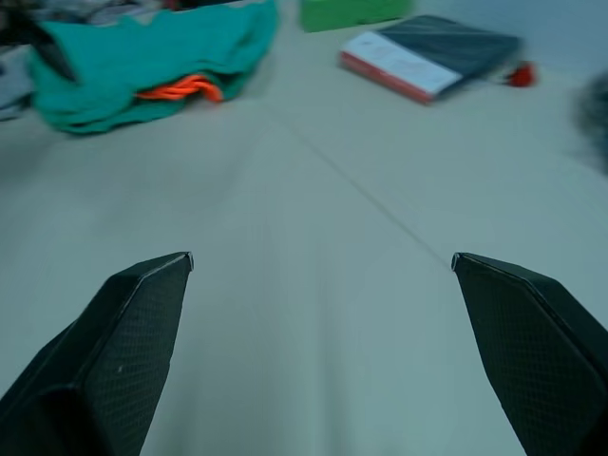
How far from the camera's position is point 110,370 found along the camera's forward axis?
6.0 centimetres

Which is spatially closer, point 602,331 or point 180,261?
point 602,331

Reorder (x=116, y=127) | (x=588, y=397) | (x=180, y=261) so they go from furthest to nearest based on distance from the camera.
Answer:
(x=116, y=127), (x=180, y=261), (x=588, y=397)

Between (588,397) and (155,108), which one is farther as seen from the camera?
(155,108)

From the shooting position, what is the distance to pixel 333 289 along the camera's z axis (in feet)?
0.837

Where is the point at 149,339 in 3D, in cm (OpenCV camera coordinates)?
(-3.1, 2.3, 7.4)

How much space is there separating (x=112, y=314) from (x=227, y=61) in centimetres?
45.4

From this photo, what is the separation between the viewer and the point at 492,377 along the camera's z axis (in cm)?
8.2

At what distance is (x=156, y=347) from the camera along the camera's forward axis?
0.078 metres

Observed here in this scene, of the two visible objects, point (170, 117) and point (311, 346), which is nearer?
point (311, 346)

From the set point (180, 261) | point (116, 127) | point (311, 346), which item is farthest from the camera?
point (116, 127)

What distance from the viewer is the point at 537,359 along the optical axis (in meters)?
0.067

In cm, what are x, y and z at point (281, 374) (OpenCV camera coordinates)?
(-1.3, 8.5, 21.1)

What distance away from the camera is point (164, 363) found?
8.3cm

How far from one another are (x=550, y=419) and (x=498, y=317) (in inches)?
0.84

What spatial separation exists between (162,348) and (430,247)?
23.5 cm

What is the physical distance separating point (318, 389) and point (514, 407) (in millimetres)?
146

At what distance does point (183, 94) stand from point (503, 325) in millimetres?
427

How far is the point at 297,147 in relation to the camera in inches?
15.19

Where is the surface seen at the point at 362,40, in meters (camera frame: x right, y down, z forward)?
(0.083, -0.263, 0.523)

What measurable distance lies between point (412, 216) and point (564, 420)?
9.91 inches

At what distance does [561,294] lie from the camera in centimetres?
6.8

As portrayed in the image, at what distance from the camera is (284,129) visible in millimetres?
415
